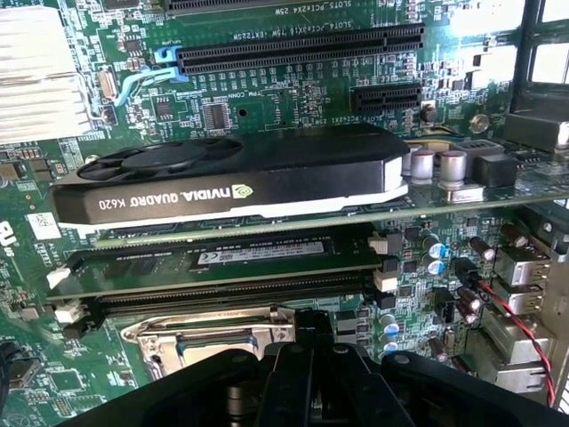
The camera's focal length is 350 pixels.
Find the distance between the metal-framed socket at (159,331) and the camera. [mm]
Relative to the camera, the metal-framed socket at (159,331) sits at a depth of 183 mm.

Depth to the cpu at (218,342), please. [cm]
Measured from the camera, the cpu at (218,342) is 18.6 cm away.

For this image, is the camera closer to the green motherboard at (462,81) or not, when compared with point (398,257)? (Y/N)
Y

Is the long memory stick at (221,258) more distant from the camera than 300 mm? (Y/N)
N

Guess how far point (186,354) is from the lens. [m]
The estimated depth of point (186,354) from the camera is 0.186 m.

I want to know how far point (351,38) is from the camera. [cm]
The camera sees point (351,38) at a depth of 12.4 cm.

